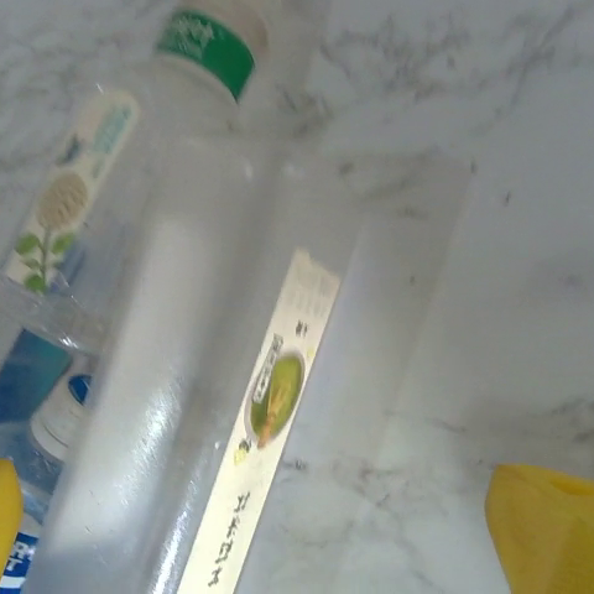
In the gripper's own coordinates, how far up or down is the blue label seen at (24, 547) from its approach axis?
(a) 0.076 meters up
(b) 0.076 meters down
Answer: (b)
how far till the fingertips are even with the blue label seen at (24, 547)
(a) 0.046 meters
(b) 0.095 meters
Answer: (a)
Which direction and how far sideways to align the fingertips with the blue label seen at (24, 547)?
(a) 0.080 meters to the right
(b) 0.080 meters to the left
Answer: (b)
